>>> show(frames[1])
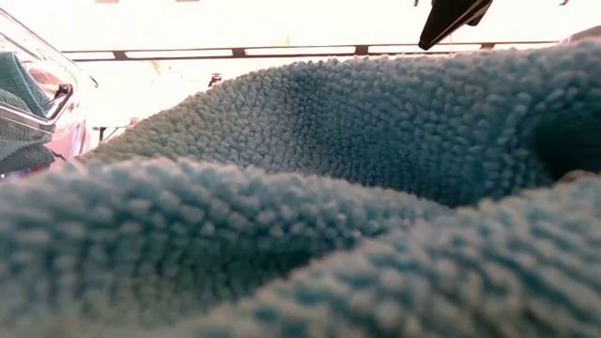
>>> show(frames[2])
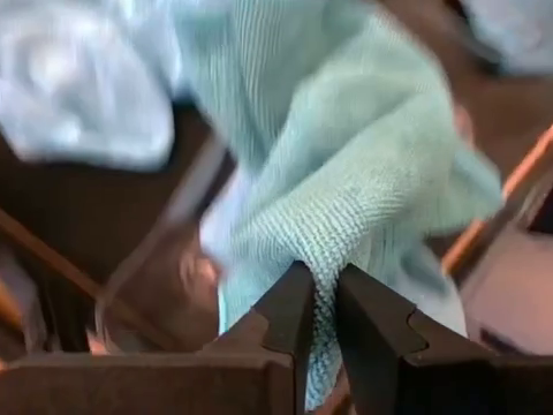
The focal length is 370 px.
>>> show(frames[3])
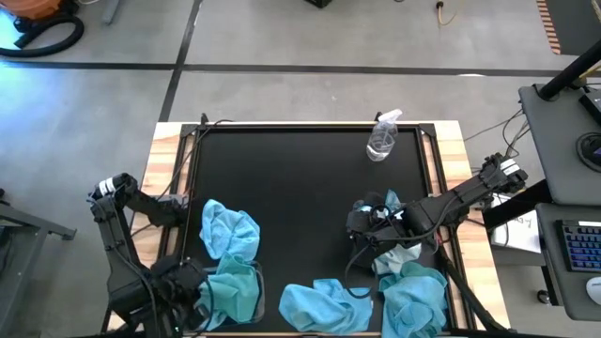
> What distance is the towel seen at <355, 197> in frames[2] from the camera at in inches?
It's 4.1 in away.
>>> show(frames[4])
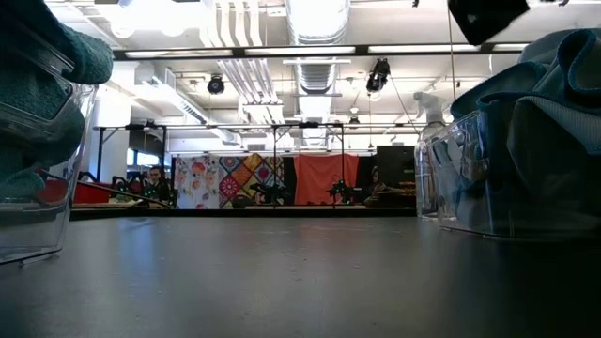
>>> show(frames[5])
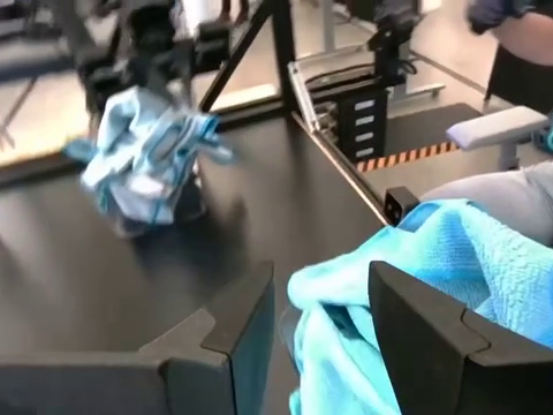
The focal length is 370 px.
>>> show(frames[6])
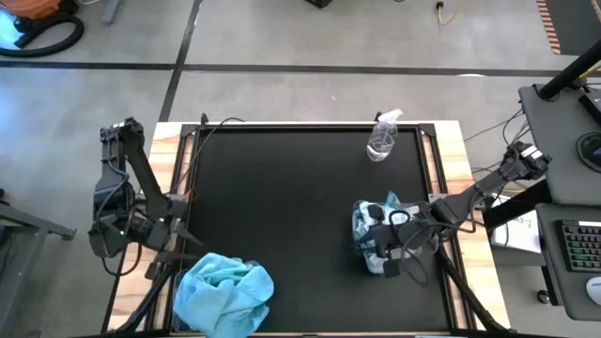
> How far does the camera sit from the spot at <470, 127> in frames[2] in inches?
I'd say 11.2 in.
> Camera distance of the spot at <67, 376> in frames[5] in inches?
Around 1.4 in.
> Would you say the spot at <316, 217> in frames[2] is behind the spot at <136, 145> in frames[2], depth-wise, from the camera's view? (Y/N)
N
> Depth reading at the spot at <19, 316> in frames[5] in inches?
Approximately 18.8 in.
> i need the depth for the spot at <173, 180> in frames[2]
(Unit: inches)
The spot at <173, 180> in frames[2] sits about 11.2 in away.
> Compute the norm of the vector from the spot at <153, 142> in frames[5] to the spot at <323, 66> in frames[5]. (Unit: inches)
approx 125.4 in
